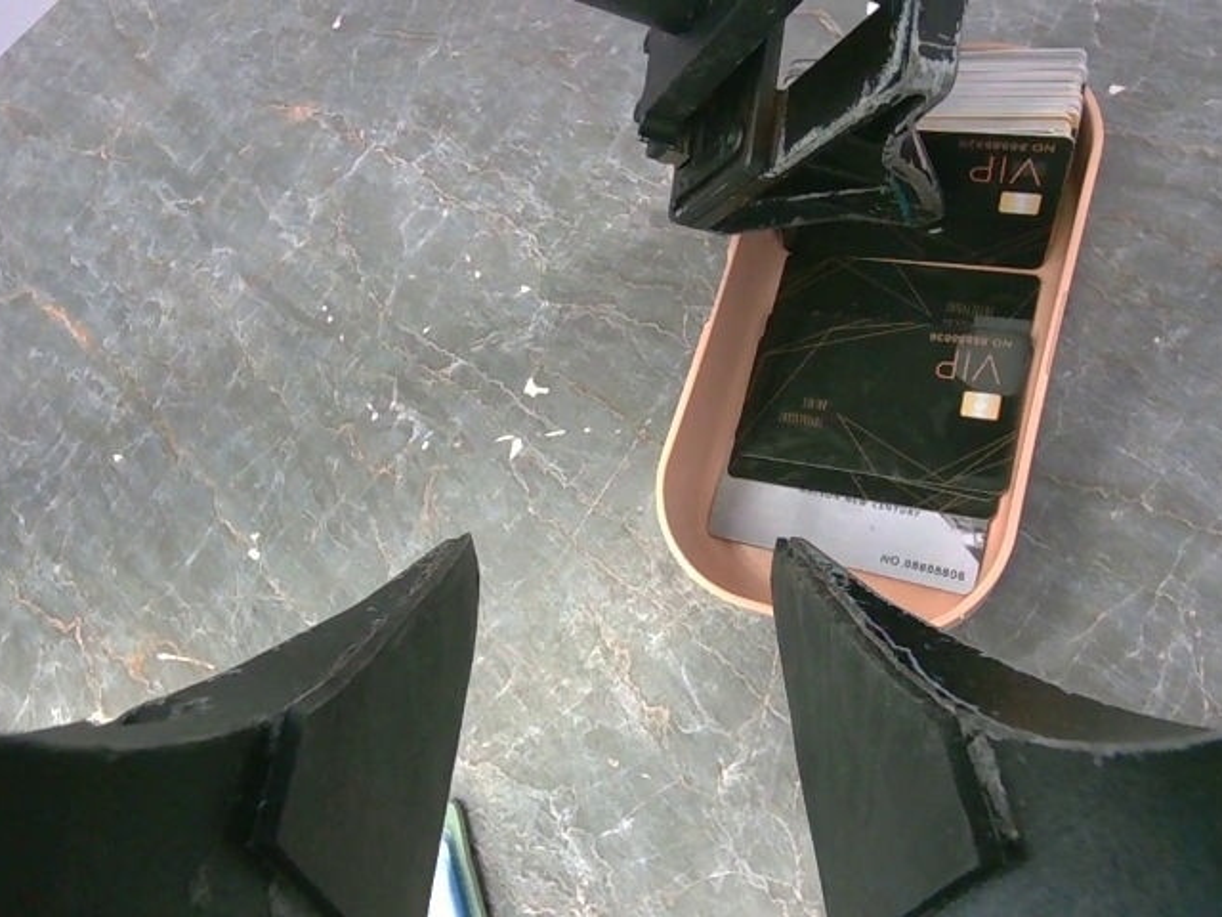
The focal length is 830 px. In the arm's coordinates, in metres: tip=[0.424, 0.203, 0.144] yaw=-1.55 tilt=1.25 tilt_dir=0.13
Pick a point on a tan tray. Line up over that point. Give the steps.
Tan tray: at (728, 564)
Spot straight below the gripper: (754, 643)
Gap right in the image ≈ -0.006 m
Gap up in the image ≈ 0.024 m
Image right, in the arm's axes = (cos(yaw), sin(yaw)) = (cos(-1.55), sin(-1.55)) = (0.021, -1.000)
Image up, in the arm's axes = (-sin(yaw), cos(yaw)) = (1.000, 0.021)
Move = gap right * image right + gap up * image up = -0.006 * (0.021, -1.000) + 0.024 * (1.000, 0.021) = (0.024, 0.007) m
Target = tip + move = (0.424, 0.203) + (0.024, 0.007) = (0.448, 0.210) m
Distance to move = sqrt(0.024^2 + 0.007^2) = 0.025 m
Lined up before moving (within 0.02 m)? 0.025 >= 0.02, so no
